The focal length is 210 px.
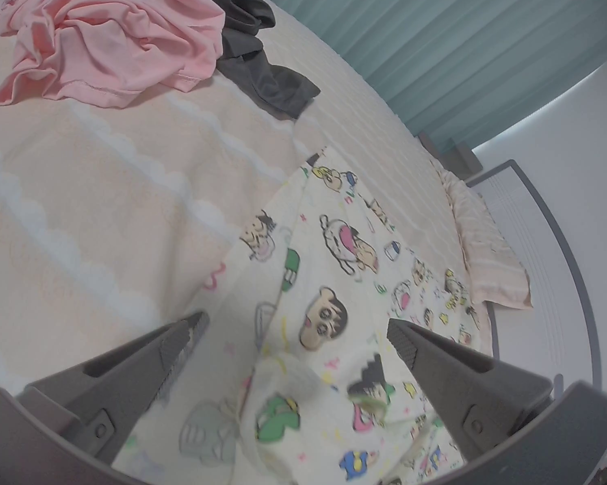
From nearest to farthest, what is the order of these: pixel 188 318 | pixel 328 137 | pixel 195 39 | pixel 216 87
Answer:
1. pixel 188 318
2. pixel 195 39
3. pixel 216 87
4. pixel 328 137

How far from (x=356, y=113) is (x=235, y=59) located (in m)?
0.342

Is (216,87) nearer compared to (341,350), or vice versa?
(341,350)

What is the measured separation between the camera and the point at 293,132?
9.23 inches

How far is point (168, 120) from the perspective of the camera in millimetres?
134

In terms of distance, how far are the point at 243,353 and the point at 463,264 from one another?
74.1 cm

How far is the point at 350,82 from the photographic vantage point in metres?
0.578

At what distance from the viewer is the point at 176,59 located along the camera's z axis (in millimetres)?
136

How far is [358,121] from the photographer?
42.6 cm

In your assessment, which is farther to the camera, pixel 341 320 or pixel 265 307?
pixel 341 320

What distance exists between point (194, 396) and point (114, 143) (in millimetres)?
169

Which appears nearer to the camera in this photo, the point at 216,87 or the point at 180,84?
the point at 180,84

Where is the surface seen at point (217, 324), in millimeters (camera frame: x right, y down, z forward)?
(-50, 50, 115)

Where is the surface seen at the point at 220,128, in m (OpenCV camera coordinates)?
(-0.075, -0.104, 0.166)

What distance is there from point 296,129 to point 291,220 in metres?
0.140

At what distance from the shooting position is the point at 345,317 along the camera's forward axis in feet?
0.558

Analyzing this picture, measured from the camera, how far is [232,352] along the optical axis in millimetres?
115

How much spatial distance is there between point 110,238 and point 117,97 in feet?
0.376

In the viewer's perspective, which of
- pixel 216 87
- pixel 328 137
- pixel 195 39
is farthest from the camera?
pixel 328 137

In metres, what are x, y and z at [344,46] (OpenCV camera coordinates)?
(0.261, -1.116, 0.904)

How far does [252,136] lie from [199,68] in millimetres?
94

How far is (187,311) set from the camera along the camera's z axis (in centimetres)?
10.7

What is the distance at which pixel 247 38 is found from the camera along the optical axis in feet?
0.647
